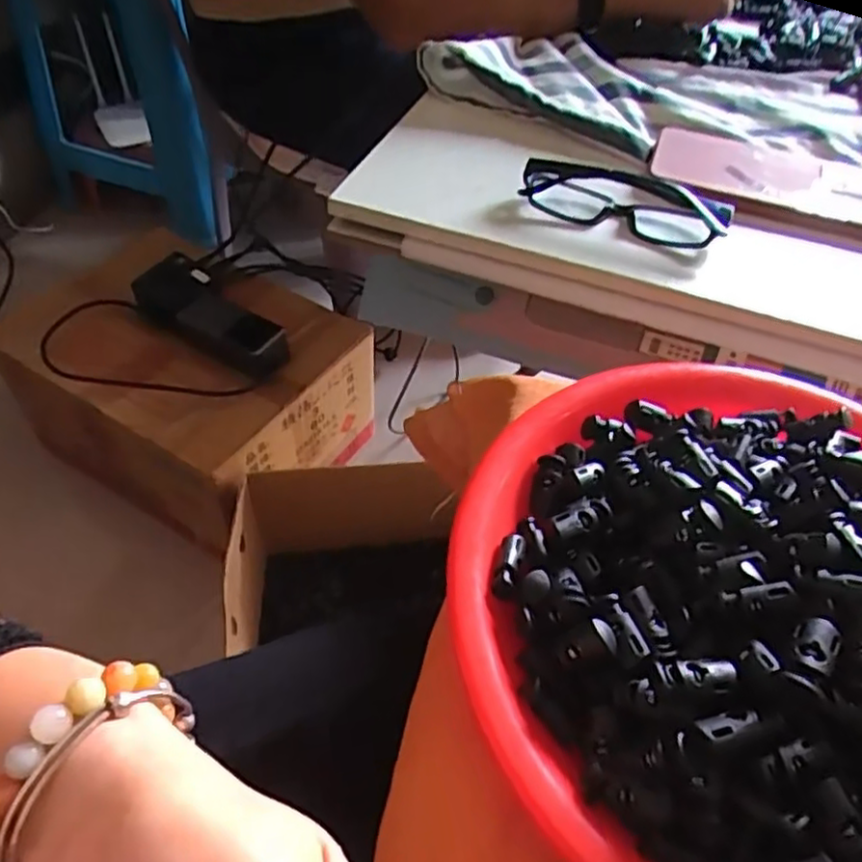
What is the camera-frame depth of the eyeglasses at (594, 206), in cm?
45.4
